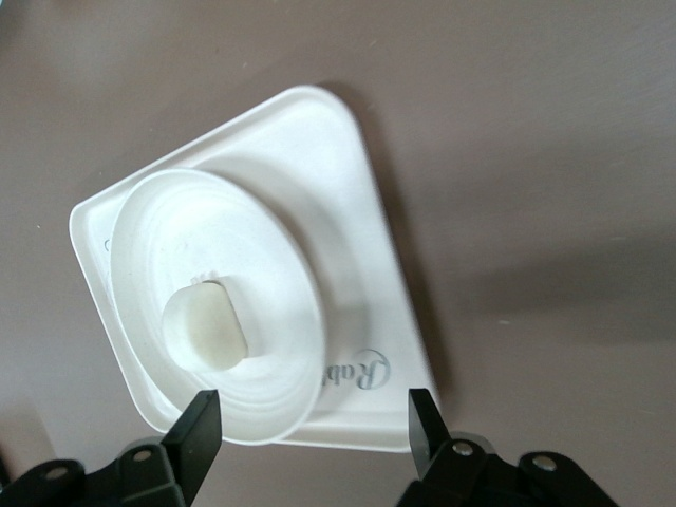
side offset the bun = Left: 0.081 m.
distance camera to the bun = 0.285 m.
